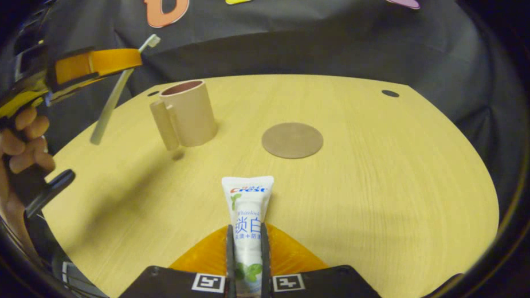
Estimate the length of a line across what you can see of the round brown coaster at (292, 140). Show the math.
Real size ≈ 9.6 cm
Edge pixels: (261, 140), (323, 140)
Size in pixels = 323 − 261 = 62 px
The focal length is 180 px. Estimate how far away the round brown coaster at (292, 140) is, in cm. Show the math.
Distance = focal length × real size / size in pixels = 180 × 9.6 / 62 = 27.9 cm
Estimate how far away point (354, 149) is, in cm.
24.1
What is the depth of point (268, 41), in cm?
56.2
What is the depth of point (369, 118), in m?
0.306
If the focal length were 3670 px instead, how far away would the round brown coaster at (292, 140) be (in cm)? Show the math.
Distance = focal length × real size / size in pixels = 3670 × 9.6 / 62 = 568.3 cm
